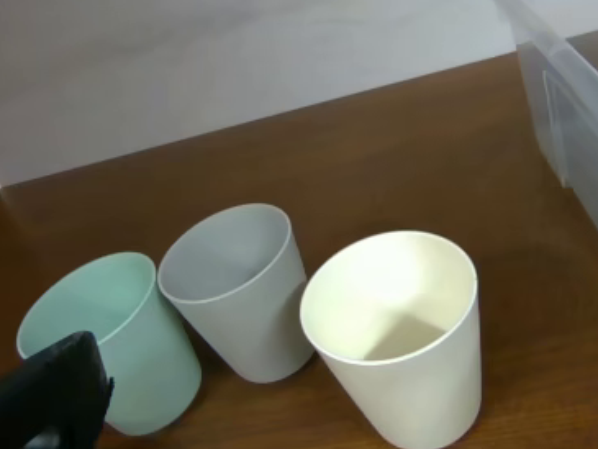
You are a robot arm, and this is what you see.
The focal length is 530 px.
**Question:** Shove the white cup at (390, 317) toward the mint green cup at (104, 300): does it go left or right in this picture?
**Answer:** left

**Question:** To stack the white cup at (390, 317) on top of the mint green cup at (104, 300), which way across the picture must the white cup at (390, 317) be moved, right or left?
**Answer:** left

